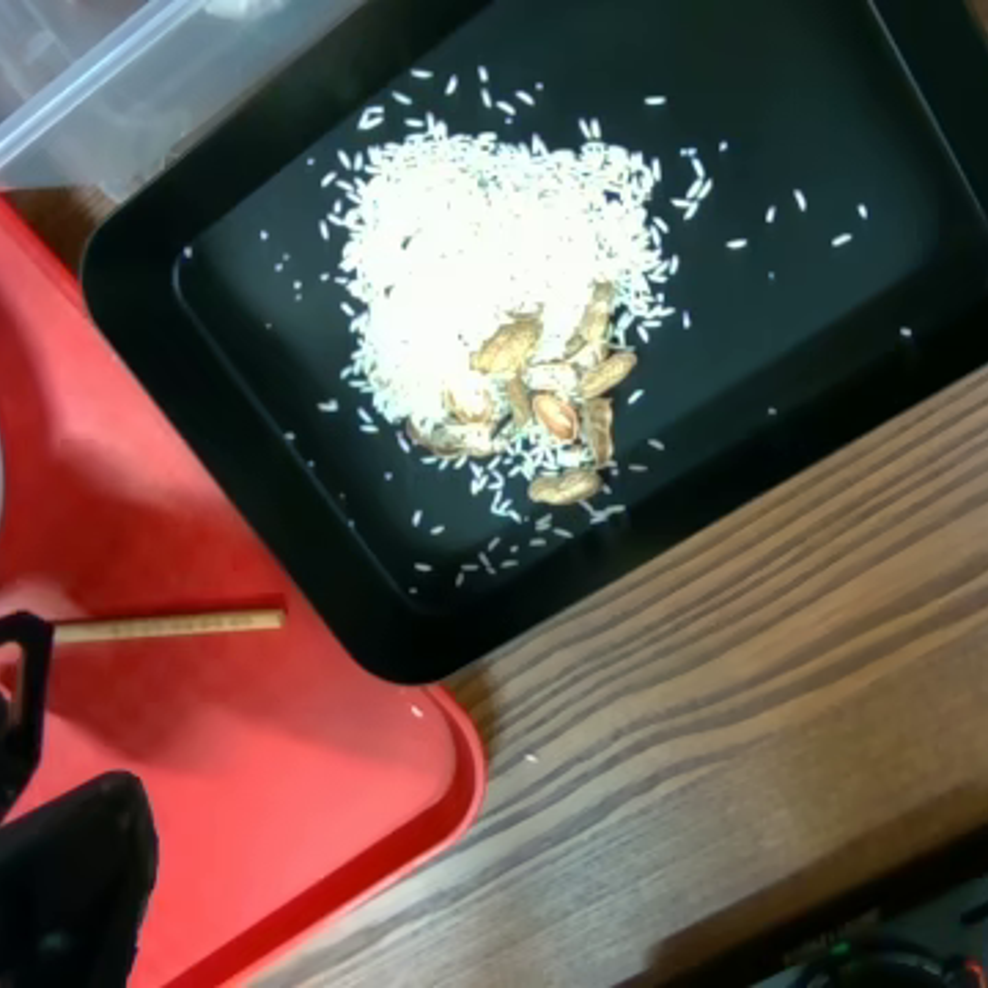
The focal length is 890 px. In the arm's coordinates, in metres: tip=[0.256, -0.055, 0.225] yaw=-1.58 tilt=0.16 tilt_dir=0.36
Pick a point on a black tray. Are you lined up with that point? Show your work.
Black tray: at (972, 204)
Spot straight below the gripper: (621, 410)
Error right in the image ~ 0.113 m
Error up in the image ~ 0.070 m
Image right, in the arm's axes = (cos(yaw), sin(yaw)) = (cos(-1.58), sin(-1.58)) = (-0.009, -1.000)
Image up, in the arm's axes = (-sin(yaw), cos(yaw)) = (1.000, -0.009)
Move = error right * image right + error up * image up = 0.113 * (-0.009, -1.000) + 0.070 * (1.000, -0.009) = (0.069, -0.114) m
Goal = tip + move = (0.256, -0.055) + (0.069, -0.114) = (0.325, -0.169) m
Distance to move = sqrt(0.069**2 + (-0.114)**2) = 0.133 m
Lined up (within 0.02 m)? 0.133 >= 0.02, so no
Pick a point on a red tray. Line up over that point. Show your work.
Red tray: at (284, 783)
Spot straight below the gripper: (621, 410)
Error right in the image ~ -0.141 m
Error up in the image ~ -0.165 m
Image right, in the arm's axes = (cos(yaw), sin(yaw)) = (cos(-1.58), sin(-1.58)) = (-0.009, -1.000)
Image up, in the arm's axes = (-sin(yaw), cos(yaw)) = (1.000, -0.009)
Move = error right * image right + error up * image up = -0.141 * (-0.009, -1.000) + (-0.165) * (1.000, -0.009) = (-0.164, 0.142) m
Goal = tip + move = (0.256, -0.055) + (-0.164, 0.142) = (0.092, 0.087) m
Distance to move = sqrt((-0.164)**2 + 0.142**2) = 0.217 m
Lined up before the move (within 0.02 m)? 0.217 >= 0.02, so no
